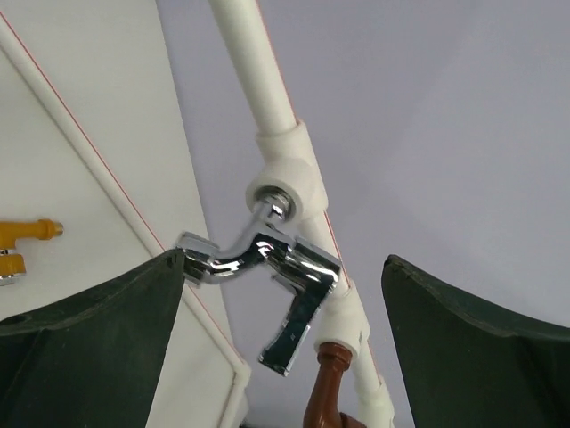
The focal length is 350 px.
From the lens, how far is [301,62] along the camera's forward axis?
659 millimetres

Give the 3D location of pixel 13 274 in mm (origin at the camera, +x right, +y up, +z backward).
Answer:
(-299, -66, -378)

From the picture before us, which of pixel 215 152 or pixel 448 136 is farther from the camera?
pixel 215 152

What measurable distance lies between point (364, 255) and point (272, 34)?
0.465 meters

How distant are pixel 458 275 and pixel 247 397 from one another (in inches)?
22.62

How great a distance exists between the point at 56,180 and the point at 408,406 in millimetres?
765

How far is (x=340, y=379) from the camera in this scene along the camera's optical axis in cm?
26.7

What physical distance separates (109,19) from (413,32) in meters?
0.526

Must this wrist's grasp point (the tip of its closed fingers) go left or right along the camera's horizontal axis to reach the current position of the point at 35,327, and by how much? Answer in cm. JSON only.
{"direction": "left", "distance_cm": 4.4}

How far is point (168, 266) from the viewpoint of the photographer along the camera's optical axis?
0.129 m

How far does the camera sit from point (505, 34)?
547mm

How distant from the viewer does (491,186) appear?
59.5cm

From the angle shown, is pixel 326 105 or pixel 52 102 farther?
pixel 326 105

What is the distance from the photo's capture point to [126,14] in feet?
2.100

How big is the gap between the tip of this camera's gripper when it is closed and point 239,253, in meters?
0.029

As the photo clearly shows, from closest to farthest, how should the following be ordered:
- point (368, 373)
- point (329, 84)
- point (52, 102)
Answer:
point (368, 373), point (52, 102), point (329, 84)

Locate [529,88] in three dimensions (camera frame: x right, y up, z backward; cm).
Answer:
(38.8, 19.9, -55.0)

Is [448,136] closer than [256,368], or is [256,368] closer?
[448,136]

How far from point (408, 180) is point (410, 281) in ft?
1.852

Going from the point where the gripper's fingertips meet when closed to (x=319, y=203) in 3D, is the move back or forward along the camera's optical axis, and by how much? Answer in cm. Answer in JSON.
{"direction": "forward", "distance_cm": 9.5}

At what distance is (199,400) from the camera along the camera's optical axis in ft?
2.251

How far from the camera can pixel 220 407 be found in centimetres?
74.7

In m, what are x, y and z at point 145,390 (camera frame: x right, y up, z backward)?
(-0.045, -0.056, -0.110)

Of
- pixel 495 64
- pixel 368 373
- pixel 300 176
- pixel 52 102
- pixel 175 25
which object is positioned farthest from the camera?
pixel 175 25

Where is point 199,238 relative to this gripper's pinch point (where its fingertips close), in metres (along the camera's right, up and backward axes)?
(-0.039, 0.006, -0.018)

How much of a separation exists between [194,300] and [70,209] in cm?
29.4

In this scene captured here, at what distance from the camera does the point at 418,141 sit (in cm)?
62.0
